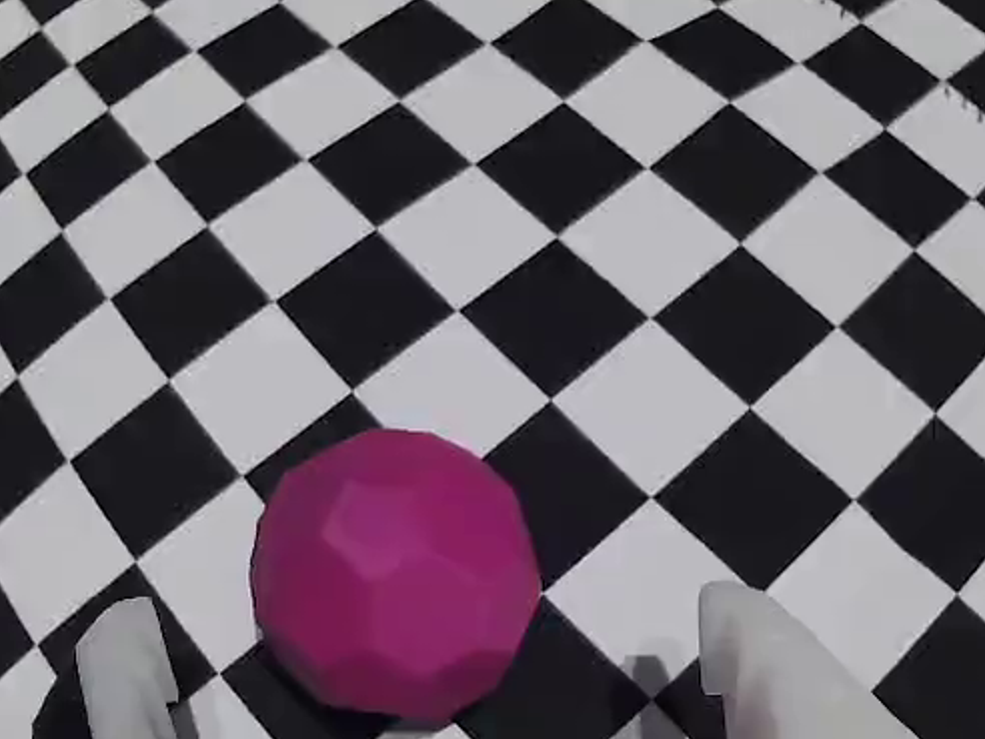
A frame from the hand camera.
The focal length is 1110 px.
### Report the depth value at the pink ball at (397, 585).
Approximately 11.0 cm.

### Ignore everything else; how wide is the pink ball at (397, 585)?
It measures about 3.2 cm.

